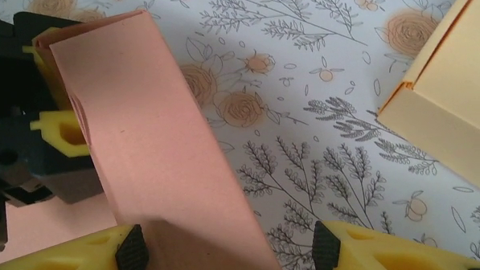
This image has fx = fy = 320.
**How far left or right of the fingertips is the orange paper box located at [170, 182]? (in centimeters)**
1.9 cm to the left.

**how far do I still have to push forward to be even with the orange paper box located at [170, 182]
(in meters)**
0.012 m.

